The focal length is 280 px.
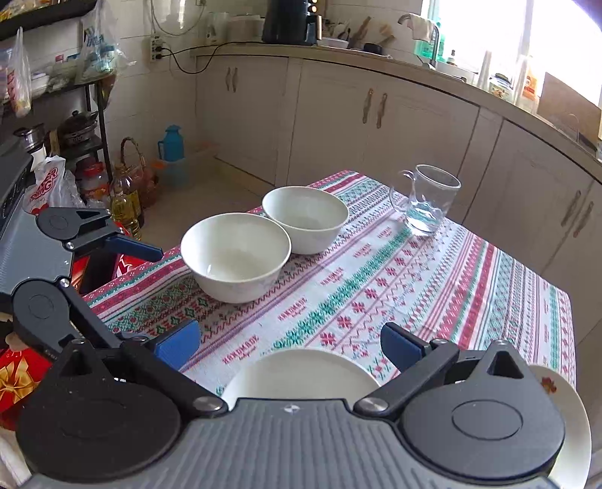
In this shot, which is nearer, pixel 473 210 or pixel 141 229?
pixel 473 210

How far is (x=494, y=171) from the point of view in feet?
2.368

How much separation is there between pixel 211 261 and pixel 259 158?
4.127 feet

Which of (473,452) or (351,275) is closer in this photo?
(473,452)

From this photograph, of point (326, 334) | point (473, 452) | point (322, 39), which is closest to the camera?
point (473, 452)

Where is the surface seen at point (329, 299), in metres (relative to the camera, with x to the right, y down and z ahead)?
(0.041, 0.045, 0.304)

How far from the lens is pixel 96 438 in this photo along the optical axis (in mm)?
34

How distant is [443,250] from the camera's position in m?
0.399

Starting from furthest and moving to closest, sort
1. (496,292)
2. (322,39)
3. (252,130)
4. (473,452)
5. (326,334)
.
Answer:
(252,130) → (322,39) → (496,292) → (326,334) → (473,452)

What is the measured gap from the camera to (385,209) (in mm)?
475

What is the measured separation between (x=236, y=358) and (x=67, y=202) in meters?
1.075

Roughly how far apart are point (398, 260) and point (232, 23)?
1.652 metres

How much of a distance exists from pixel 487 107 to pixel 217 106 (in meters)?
1.414

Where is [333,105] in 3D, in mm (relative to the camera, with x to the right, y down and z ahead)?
(173, -619, 1014)

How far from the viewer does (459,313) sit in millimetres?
302

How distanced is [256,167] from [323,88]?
61.1cm

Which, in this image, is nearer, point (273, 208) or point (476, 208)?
point (273, 208)

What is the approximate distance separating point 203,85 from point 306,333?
1726 mm

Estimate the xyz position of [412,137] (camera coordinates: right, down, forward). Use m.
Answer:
(0.435, -0.432, 0.875)

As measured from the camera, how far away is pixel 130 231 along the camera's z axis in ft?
3.512

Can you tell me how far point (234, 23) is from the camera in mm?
1162

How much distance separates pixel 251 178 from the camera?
1.539 metres

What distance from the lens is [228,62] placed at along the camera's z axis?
48.38 inches
